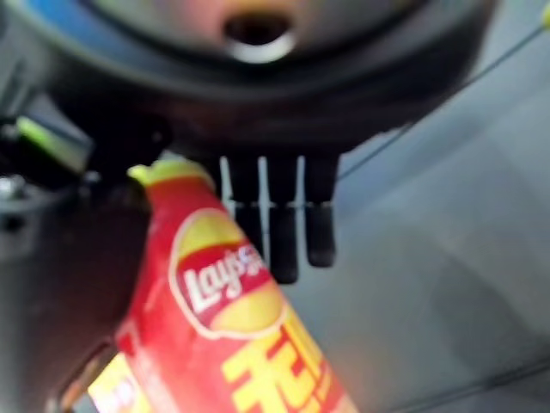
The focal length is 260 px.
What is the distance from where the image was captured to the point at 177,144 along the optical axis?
72 millimetres

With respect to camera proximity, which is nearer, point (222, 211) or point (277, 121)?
point (277, 121)

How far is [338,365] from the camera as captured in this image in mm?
247

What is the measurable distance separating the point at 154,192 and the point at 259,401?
0.07 m

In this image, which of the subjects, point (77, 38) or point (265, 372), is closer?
point (77, 38)

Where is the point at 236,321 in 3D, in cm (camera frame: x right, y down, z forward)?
(-1.1, 3.0, 7.4)

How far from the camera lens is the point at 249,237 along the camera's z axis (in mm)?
113

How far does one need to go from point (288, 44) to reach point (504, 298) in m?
0.25

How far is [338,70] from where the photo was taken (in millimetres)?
49

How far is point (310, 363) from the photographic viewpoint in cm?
8.2

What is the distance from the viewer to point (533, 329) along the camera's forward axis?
0.19m

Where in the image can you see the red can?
(214, 318)

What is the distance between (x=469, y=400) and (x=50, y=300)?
0.931 ft

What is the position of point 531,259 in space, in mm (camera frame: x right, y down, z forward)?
(189, 32, 189)

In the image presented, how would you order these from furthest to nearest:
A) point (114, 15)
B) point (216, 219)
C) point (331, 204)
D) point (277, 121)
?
point (331, 204)
point (216, 219)
point (277, 121)
point (114, 15)

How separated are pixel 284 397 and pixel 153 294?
46 millimetres

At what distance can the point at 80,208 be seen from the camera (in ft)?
0.18

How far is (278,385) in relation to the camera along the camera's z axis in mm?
72
